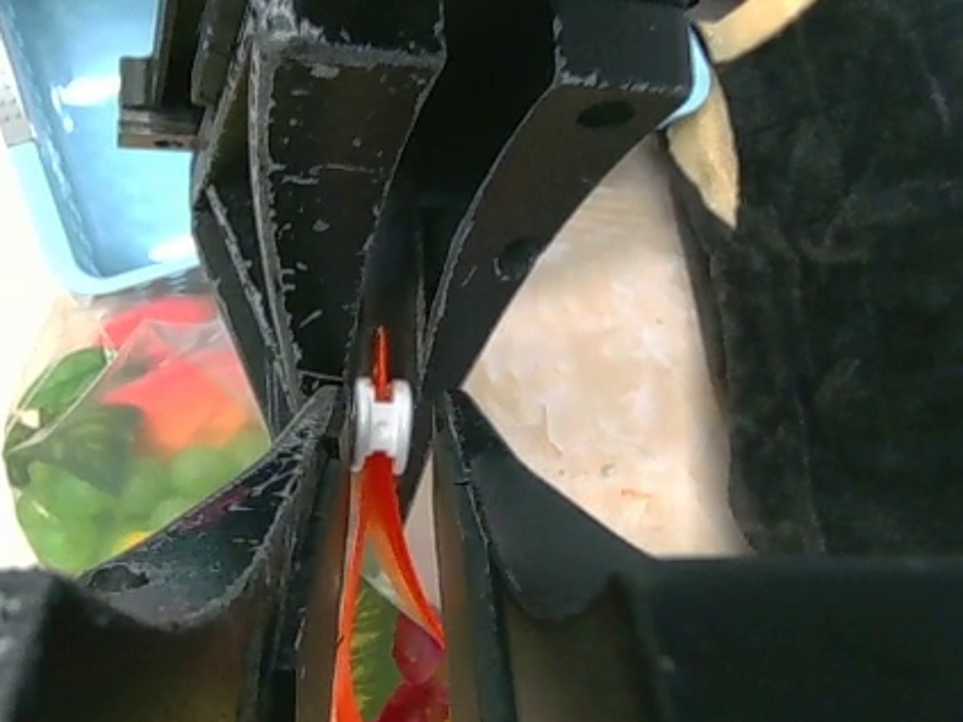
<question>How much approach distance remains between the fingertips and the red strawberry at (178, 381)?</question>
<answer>100 mm</answer>
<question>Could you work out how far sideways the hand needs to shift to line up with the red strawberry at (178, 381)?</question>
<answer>82 mm to the left</answer>
